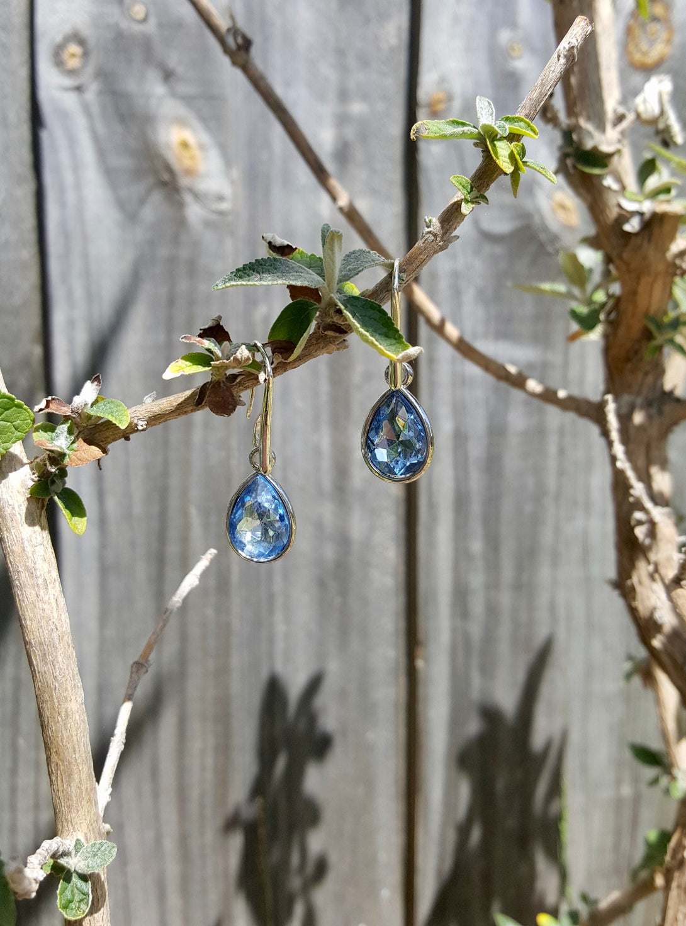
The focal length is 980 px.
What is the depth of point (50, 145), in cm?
23.0
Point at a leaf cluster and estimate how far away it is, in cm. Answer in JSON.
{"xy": [322, 293], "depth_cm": 14.4}
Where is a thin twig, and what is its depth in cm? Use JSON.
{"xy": [140, 673], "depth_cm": 17.2}
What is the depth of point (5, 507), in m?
0.15
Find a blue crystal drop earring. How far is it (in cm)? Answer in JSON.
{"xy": [397, 420], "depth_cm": 16.1}
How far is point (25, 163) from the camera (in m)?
0.23
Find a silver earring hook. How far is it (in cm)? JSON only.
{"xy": [264, 422], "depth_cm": 15.7}
